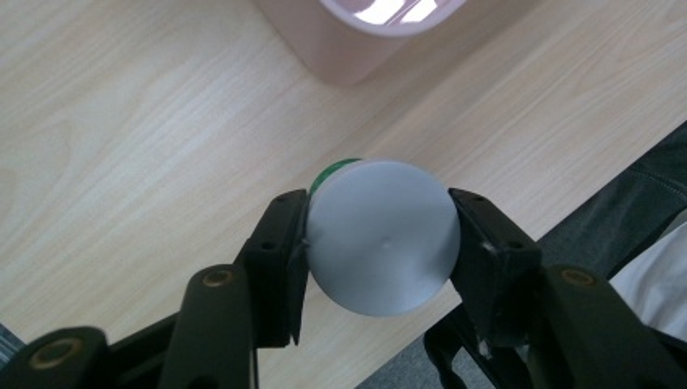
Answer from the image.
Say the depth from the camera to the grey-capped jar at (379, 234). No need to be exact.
I'd say 9 centimetres.
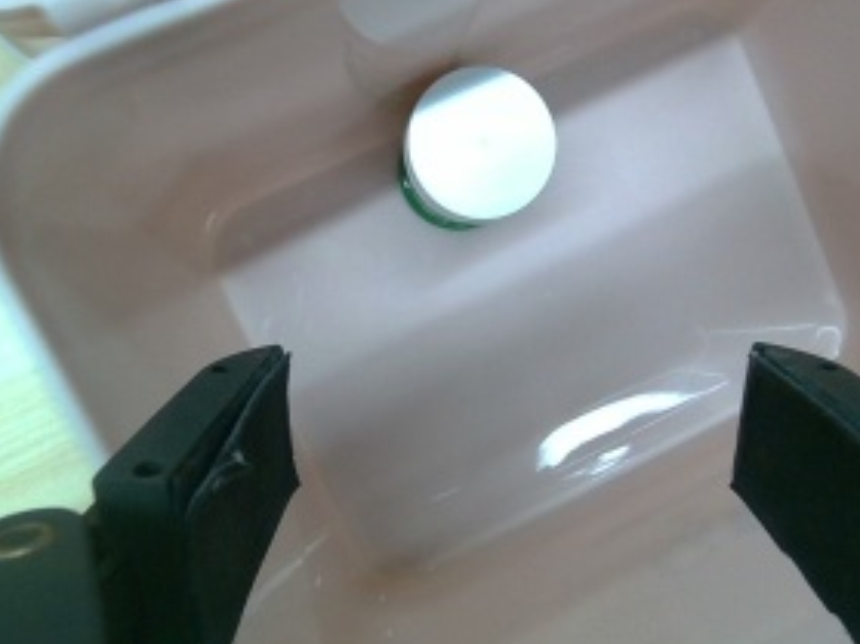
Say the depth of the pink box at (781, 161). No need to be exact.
I'd say 25 centimetres.
